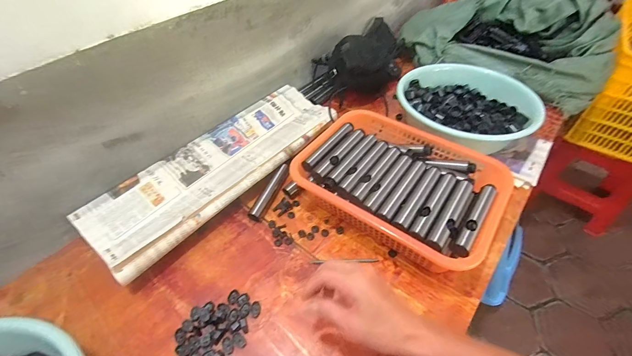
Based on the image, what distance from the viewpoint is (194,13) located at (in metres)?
0.51

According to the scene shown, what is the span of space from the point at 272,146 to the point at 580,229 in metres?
1.33

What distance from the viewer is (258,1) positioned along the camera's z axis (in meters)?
0.60

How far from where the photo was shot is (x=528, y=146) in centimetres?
69.0

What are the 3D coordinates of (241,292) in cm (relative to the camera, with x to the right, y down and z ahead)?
(-11.7, 18.1, 47.0)

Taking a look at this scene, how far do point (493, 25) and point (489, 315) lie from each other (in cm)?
100.2

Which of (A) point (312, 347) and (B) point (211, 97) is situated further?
(B) point (211, 97)

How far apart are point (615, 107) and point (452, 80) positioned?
54.6 cm

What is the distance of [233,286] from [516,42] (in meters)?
1.07

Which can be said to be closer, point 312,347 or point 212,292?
point 312,347

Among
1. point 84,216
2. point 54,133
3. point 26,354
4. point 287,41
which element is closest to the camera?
point 26,354

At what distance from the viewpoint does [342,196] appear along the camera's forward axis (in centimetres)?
50.1

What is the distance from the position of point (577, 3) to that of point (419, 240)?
35.64 inches

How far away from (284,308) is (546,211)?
1.34 meters

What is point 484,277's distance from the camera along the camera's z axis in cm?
49.1

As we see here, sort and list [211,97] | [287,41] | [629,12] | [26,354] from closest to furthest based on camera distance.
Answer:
[26,354], [211,97], [287,41], [629,12]

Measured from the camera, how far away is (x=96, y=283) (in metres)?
0.49

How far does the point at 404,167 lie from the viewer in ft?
1.76

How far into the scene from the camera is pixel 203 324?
0.43 meters

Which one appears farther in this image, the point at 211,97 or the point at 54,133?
the point at 211,97

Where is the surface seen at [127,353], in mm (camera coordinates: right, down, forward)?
(-265, 246, 416)

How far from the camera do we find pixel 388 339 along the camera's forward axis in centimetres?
31.4

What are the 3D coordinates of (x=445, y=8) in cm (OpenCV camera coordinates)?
(41.7, -54.4, 95.3)
